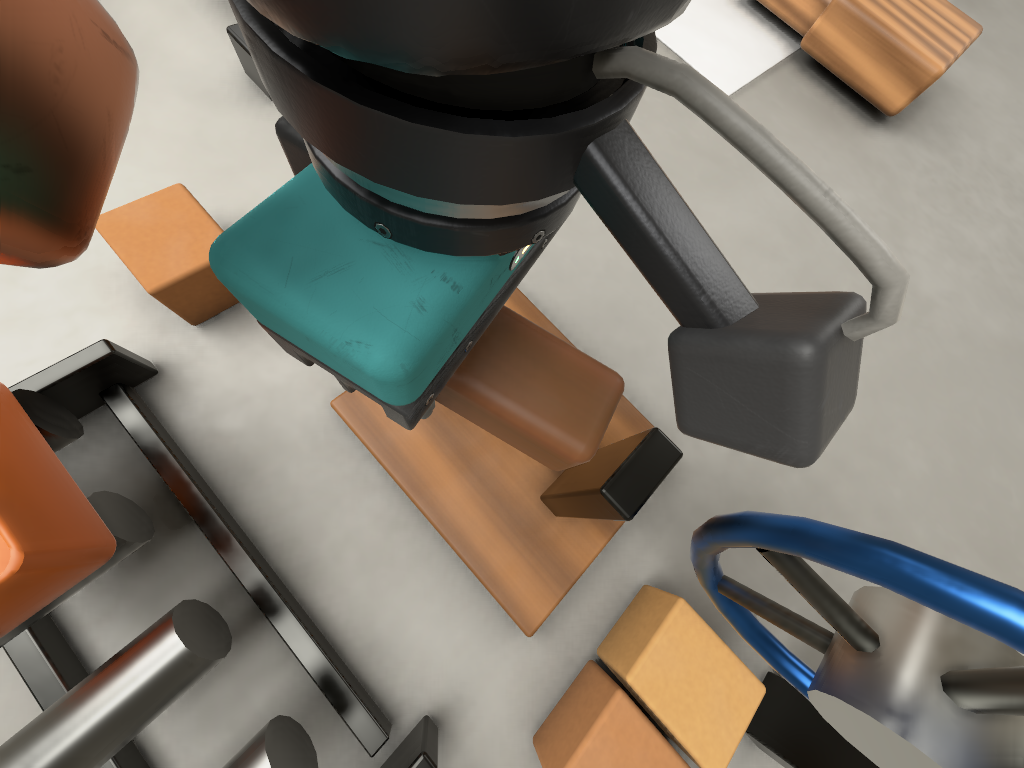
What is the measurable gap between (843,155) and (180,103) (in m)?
0.981

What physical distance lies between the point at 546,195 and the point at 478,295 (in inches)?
1.13

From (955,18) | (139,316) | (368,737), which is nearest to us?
(368,737)

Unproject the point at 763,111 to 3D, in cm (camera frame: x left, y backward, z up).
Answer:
(-43.4, -62.7, 47.0)

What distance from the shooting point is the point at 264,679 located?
10.66 inches

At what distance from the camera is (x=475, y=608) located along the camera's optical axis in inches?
12.20

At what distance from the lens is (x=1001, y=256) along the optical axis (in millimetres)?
614

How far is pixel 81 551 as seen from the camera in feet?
0.617

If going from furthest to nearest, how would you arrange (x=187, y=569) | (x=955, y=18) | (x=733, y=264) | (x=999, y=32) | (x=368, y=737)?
(x=999, y=32) → (x=955, y=18) → (x=733, y=264) → (x=187, y=569) → (x=368, y=737)

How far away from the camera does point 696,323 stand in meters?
0.064

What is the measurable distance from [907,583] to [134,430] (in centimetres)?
46.3

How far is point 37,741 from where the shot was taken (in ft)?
0.599

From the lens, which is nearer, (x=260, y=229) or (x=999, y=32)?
(x=260, y=229)

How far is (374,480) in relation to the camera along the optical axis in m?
0.328

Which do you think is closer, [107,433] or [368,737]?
[368,737]

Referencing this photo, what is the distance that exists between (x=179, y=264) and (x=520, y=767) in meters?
0.485

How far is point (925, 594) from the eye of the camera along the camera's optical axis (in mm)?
110

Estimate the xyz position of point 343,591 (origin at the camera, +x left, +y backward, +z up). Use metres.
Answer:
(0.138, -0.297, -0.170)

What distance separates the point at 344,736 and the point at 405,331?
1.153 ft

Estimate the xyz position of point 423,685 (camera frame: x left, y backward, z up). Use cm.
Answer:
(7.0, -28.7, -23.8)

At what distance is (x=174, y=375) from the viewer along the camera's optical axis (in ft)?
1.072

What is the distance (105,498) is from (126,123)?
10.39 inches

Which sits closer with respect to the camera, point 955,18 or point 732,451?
point 732,451
